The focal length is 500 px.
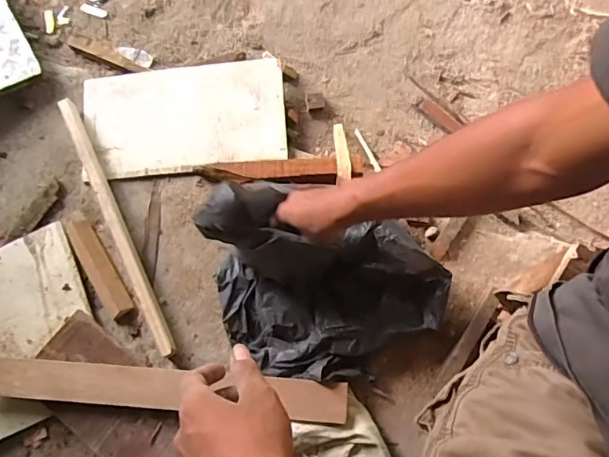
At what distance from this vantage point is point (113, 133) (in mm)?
819

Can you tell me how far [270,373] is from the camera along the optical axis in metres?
0.678

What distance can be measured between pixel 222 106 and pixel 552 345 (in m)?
0.639

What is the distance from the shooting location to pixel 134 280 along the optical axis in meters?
0.725

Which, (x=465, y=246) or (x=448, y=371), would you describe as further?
(x=465, y=246)

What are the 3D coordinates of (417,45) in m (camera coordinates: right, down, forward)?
(0.203, -0.327, 0.886)

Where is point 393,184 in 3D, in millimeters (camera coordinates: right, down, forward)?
(84, -41, 470)

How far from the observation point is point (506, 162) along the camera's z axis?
0.378m

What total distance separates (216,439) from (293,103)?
0.647 metres

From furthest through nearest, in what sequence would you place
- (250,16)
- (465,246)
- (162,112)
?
(250,16) > (162,112) > (465,246)

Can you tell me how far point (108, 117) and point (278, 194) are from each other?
0.369 meters

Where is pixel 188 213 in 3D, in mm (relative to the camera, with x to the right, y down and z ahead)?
(-181, -23, 777)

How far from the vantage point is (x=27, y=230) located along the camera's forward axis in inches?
30.39

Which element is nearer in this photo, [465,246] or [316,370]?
[316,370]

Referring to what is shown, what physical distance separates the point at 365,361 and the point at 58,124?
24.99 inches

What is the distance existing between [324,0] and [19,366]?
2.599 ft

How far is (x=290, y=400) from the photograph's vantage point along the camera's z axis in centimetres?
64.8

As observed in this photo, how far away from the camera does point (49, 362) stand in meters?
0.681

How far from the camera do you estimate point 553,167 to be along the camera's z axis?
34.1cm

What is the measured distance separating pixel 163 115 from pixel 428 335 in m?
0.543

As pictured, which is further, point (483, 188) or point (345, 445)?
point (345, 445)

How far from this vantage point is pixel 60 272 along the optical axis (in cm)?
74.9

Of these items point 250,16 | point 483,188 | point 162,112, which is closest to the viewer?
point 483,188
